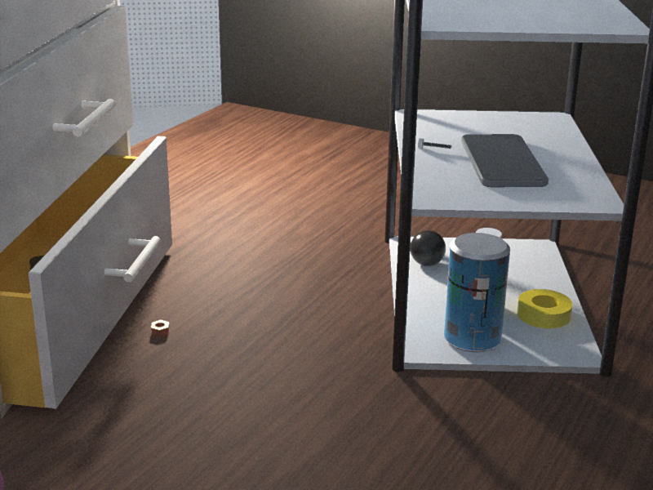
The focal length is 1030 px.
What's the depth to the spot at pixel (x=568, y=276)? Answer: 134.1 cm.
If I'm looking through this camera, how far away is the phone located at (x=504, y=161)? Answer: 117.2 cm.
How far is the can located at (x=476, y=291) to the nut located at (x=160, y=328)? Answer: 36.7 cm.
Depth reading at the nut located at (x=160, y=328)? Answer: 120.2 cm.
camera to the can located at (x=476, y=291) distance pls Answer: 113.0 cm.
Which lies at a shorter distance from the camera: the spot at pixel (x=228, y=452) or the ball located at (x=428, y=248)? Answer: The spot at pixel (x=228, y=452).
